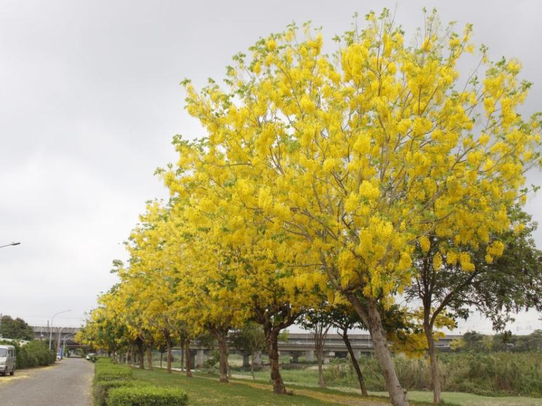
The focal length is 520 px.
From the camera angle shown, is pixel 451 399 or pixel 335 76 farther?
pixel 451 399

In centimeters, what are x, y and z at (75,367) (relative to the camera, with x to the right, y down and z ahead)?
(-1942, 1641, 5166)

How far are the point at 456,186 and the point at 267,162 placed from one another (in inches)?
146

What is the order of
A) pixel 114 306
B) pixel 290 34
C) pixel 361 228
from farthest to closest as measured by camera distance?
pixel 114 306
pixel 290 34
pixel 361 228

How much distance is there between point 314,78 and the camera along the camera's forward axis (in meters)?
10.8

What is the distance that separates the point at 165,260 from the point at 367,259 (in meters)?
13.3

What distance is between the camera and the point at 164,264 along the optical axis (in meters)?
21.7

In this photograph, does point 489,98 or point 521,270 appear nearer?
point 489,98

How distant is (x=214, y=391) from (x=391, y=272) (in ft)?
40.7

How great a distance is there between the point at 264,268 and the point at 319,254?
517cm

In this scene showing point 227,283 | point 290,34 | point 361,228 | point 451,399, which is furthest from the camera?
point 451,399

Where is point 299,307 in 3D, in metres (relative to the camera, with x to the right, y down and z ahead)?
(1.01, 3.70, 18.31)

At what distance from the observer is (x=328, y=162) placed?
890 cm

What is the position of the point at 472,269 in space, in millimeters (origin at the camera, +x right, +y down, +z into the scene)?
(4112, 1355, 10543)

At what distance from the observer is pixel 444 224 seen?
10.7 metres

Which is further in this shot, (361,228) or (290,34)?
(290,34)

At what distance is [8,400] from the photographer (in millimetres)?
15154

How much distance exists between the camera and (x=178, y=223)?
2059 centimetres

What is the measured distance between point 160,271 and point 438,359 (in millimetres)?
25191

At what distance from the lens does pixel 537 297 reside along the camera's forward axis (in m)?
18.2

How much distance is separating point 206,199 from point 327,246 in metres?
2.54

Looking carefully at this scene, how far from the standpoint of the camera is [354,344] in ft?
253

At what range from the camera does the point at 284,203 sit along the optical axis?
9811 mm
